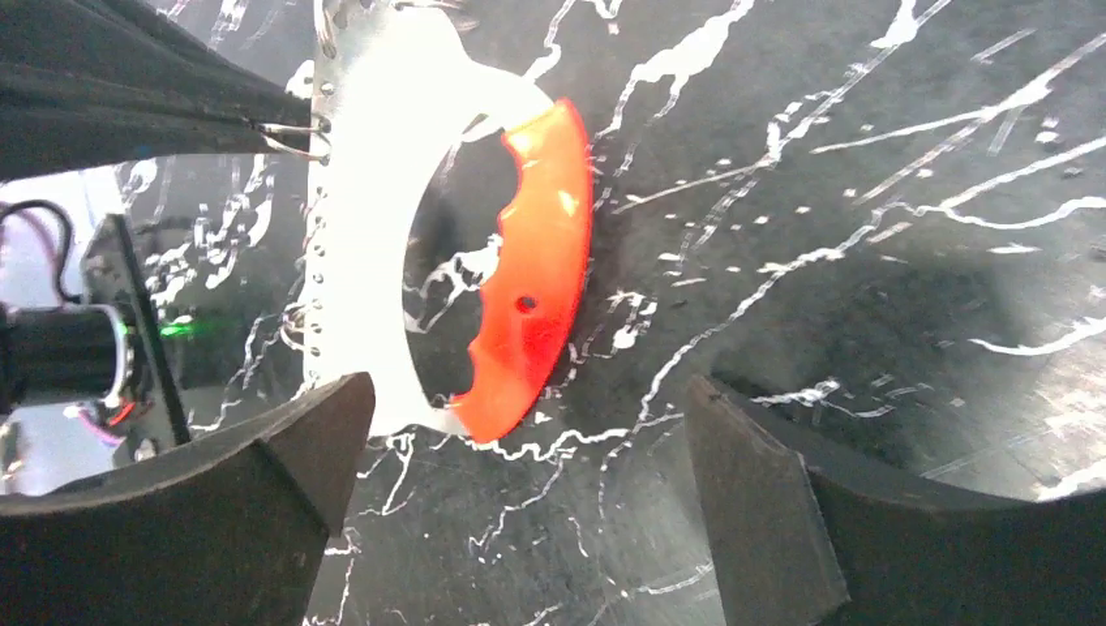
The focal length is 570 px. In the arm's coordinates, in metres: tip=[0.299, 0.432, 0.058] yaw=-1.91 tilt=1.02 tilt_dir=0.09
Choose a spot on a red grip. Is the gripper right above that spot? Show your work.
Red grip: at (531, 290)
Going straight down, the gripper lands at: (595, 374)
Error right in the image ≈ -0.011 m
Error up in the image ≈ 0.027 m
Image right, in the arm's axes = (cos(yaw), sin(yaw)) = (cos(-1.91), sin(-1.91)) = (-0.333, -0.943)
Image up, in the arm's axes = (-sin(yaw), cos(yaw)) = (0.943, -0.333)
Move = error right * image right + error up * image up = -0.011 * (-0.333, -0.943) + 0.027 * (0.943, -0.333) = (0.029, 0.001) m
Target = tip + move = (0.299, 0.432) + (0.029, 0.001) = (0.328, 0.433) m
Length of the move = sqrt(0.029^2 + 0.001^2) = 0.029 m
Lined up (within 0.02 m)? 0.029 >= 0.02, so no
